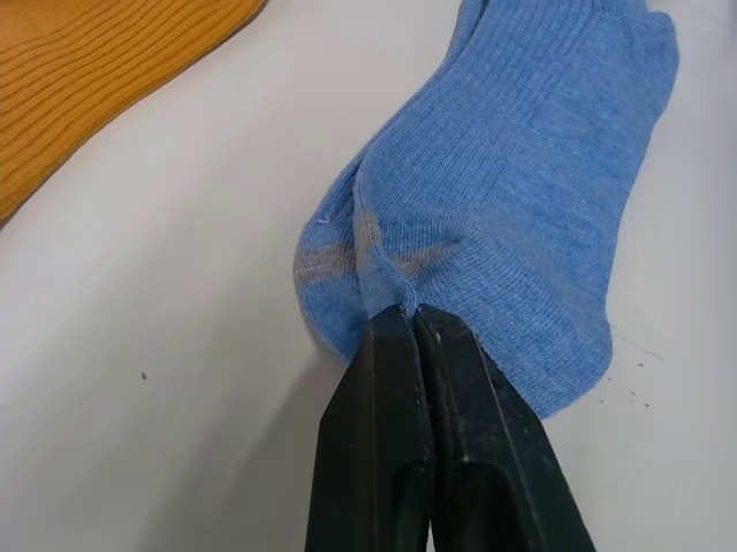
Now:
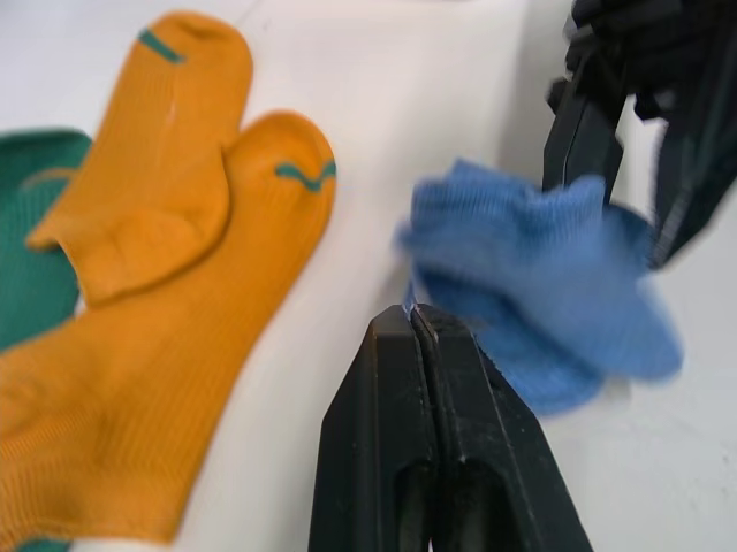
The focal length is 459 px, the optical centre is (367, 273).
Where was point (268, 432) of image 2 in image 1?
[108, 214]
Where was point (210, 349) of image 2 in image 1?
[49, 92]
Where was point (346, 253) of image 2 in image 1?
[273, 47]
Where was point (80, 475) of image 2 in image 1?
out of view
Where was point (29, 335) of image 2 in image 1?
out of view
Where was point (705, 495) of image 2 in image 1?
[620, 389]
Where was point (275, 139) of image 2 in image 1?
out of view
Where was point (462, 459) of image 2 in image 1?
on the gripper
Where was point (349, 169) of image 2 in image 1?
out of view
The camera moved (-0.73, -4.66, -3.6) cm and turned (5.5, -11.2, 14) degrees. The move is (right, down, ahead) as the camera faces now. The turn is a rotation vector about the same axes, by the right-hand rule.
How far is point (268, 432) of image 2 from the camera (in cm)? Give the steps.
Match in image 1: (108, 214)
Lens distortion: small
Without the rotation = (108, 214) rotated by (-5.5, 11.2, -14) degrees = (215, 310)
Parallax in y = 310 - 432 = -122 px
Pixels from centre = 310 - 273 = 37 px
Depth = (focal length · move down - pixels from centre · move ahead) / parallax = (459 · (-4.66) - 37 · (-3.6)) / (-122) = (-2138.94 - (-133.2)) / (-122) = -2005.74 / (-122) = 16.4 cm
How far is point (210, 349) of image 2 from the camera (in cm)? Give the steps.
Match in image 1: (49, 92)
Lens distortion: small
Without the rotation = (49, 92) rotated by (-5.5, 11.2, -14) degrees = (148, 218)
Parallax in y = 218 - 349 = -131 px
Pixels from centre = 218 - 273 = -55 px
Depth = (focal length · move down - pixels from centre · move ahead) / parallax = (459 · (-4.66) - (-55) · (-3.6)) / (-131) = (-2138.94 - 198) / (-131) = -2336.94 / (-131) = 17.8 cm
